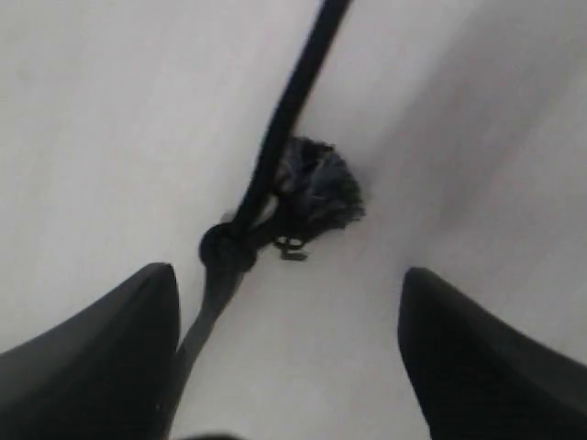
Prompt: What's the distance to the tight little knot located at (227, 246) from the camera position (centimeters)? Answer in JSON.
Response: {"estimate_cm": 18.0}

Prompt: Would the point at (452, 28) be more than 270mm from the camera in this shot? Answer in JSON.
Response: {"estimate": false}

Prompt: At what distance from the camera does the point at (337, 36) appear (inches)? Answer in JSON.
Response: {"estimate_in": 5.9}

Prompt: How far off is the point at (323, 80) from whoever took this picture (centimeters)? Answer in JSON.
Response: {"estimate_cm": 15.5}

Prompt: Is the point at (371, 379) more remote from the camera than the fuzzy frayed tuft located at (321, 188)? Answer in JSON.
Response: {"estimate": true}

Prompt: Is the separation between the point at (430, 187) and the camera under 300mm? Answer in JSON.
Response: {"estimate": true}

